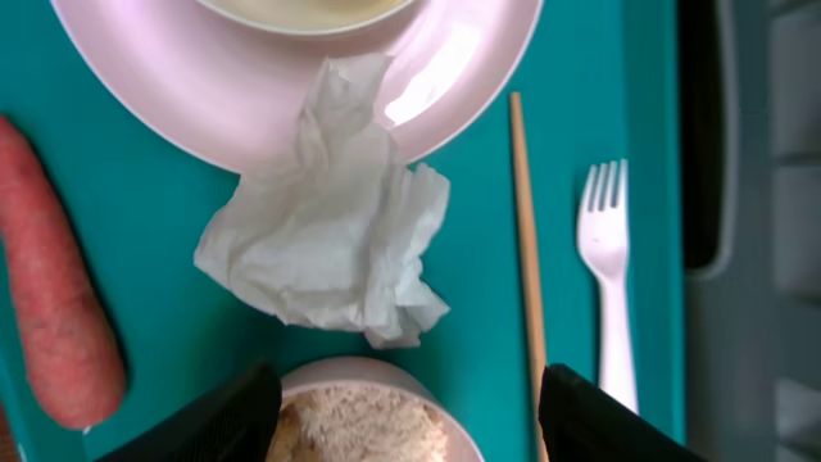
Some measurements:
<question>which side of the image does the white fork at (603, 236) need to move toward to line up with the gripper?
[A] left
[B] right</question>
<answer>A</answer>
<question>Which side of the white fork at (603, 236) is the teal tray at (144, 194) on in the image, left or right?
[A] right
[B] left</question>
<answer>B</answer>
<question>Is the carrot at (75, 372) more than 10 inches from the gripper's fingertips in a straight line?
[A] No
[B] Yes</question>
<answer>A</answer>
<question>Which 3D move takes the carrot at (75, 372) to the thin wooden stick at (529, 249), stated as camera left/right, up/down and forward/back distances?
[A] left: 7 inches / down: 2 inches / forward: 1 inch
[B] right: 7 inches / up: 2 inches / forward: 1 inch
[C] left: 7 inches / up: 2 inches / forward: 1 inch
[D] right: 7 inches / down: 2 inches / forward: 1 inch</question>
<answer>B</answer>
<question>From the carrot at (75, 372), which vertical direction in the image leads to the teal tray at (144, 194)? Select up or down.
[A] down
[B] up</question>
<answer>B</answer>
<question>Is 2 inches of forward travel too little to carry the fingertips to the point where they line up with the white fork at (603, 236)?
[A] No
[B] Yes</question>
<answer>B</answer>
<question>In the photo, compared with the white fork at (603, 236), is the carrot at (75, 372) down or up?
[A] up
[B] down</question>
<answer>B</answer>
